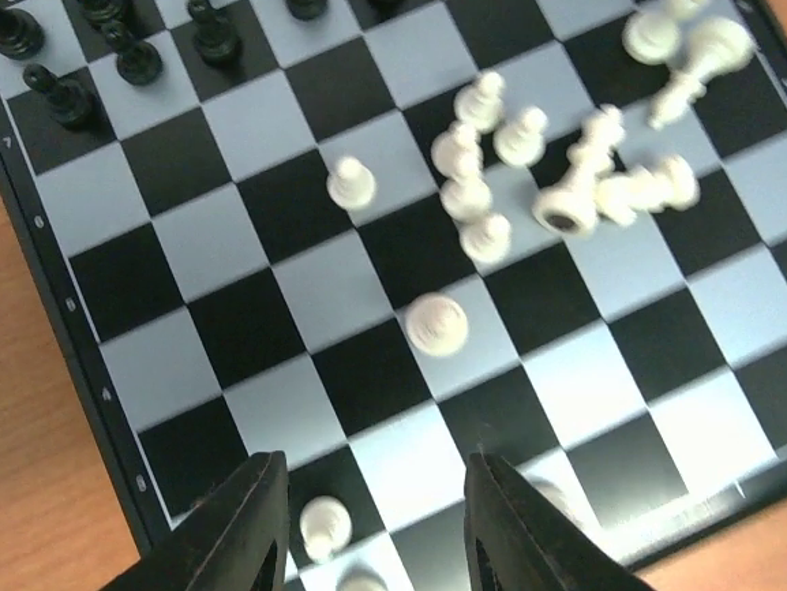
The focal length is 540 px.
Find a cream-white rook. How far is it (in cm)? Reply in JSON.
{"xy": [720, 41], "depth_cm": 17.3}
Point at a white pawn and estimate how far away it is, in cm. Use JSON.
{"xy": [520, 141], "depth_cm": 17.5}
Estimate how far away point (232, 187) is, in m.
0.185
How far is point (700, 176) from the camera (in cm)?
18.4
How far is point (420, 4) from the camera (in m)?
0.191
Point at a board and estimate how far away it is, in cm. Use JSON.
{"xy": [634, 362], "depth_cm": 17.7}
